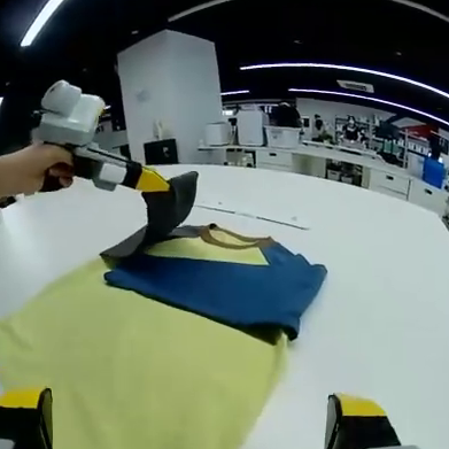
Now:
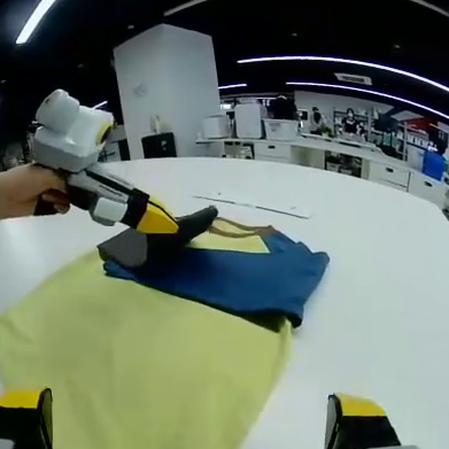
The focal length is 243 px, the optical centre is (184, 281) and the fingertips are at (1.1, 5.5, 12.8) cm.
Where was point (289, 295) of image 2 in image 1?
[286, 308]
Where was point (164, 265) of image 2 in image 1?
[165, 275]
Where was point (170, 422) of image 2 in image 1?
[168, 428]
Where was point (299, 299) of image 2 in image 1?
[295, 312]
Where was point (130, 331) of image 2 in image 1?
[130, 340]
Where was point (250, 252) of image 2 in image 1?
[249, 263]
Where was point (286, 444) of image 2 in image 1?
out of view
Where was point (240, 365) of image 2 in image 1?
[237, 376]
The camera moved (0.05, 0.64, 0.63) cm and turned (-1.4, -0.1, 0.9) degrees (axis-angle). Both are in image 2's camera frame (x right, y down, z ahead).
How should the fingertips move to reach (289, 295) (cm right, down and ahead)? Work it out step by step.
Same point in image 1: (286, 308)
Lens distortion: small
With the camera's turn undone = (286, 308) rotated by (1.4, 0.1, -0.9) degrees = (287, 300)
Shift in y = 300 - 295 = 5 px, too small to triangulate
Estimated depth ≈ 24.7 cm
Right of the camera ≈ 11.5 cm
Down from the camera ≈ 1.5 cm
Offset = (right, down, depth) - fingertips = (11.5, 1.5, 24.7) - (1.1, 5.5, 12.8) = (10.4, -4.0, 11.9) cm
Between the fingers? no
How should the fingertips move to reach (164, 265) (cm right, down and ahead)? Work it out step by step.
Same point in image 1: (165, 275)
Lens distortion: small
With the camera's turn undone = (165, 275) rotated by (1.4, 0.1, -0.9) degrees = (165, 269)
Shift in y = 269 - 265 = 4 px, too small to triangulate
Estimated depth ≈ 34.0 cm
Right of the camera = (x - centre x) · depth / focal length = (164 - 184) · 34.0 / 243 = -2.8 cm
Down from the camera = (y - centre y) · depth / focal length = (265 - 281) · 34.0 / 243 = -2.2 cm
Offset = (right, down, depth) - fingertips = (-2.8, -2.2, 34.0) - (1.1, 5.5, 12.8) = (-3.9, -7.7, 21.2) cm
Between the fingers? no
